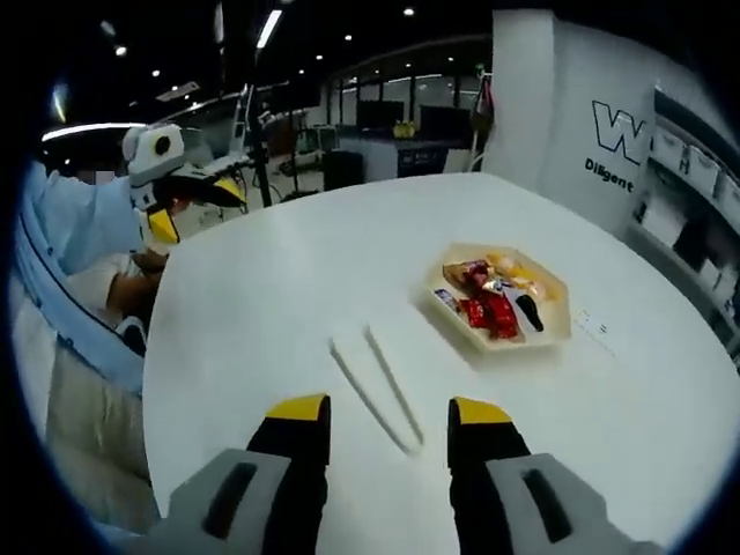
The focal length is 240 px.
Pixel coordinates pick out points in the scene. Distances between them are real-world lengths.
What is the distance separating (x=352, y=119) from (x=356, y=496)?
5.93 meters

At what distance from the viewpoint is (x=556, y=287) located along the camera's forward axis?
0.30 metres

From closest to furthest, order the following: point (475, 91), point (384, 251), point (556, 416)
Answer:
point (556, 416)
point (384, 251)
point (475, 91)

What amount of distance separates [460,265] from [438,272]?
3.7cm

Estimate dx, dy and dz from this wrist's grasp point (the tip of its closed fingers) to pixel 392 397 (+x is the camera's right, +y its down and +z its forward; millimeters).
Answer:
(-4, 46, 86)

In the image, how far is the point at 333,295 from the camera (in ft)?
1.05

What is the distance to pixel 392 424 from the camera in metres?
0.19

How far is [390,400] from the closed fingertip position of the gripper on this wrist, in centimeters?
9.6

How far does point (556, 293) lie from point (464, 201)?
0.40m

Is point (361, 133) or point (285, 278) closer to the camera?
point (285, 278)

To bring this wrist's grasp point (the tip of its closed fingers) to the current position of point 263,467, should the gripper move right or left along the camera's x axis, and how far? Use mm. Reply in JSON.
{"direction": "left", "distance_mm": 47}

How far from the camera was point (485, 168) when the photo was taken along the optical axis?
90.29 inches

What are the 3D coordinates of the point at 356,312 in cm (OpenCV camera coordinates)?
(-3.5, 2.8, 29.7)

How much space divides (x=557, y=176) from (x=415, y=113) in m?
2.89

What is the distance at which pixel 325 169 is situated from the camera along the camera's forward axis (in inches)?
98.43

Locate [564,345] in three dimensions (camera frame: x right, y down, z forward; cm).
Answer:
(23.4, 7.2, 24.9)

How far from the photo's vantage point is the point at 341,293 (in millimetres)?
324

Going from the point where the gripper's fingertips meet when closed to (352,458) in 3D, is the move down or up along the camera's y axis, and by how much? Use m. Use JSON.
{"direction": "down", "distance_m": 0.085}

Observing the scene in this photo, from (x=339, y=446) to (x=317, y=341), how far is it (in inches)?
4.77

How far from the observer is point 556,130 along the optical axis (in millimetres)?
1516

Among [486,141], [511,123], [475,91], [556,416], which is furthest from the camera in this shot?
[475,91]

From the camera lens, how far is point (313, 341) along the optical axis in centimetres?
26.1

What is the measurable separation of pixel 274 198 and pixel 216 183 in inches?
120.42

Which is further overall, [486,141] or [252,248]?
[486,141]

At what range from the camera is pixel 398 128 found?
1.93 meters

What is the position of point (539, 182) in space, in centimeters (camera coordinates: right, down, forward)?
(151.5, -105.5, 187.8)

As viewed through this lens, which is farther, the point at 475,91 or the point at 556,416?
the point at 475,91
